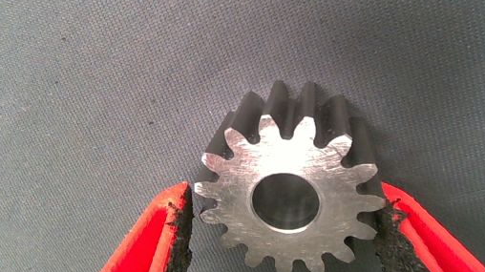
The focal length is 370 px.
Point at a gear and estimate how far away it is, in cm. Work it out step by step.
Position in the image: (285, 194)
Edge pixels: (201, 219), (366, 149)
Size in pixels = √((366 - 201)² + (219 - 149)²) = 179 px
Actual size ≈ 4.1 cm
Distance = focal length × actual size / size in pixels = 370 × 4.1 / 179 = 8.5 cm
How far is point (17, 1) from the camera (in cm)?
10.0
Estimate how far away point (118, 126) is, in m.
0.11
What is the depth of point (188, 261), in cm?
8.6
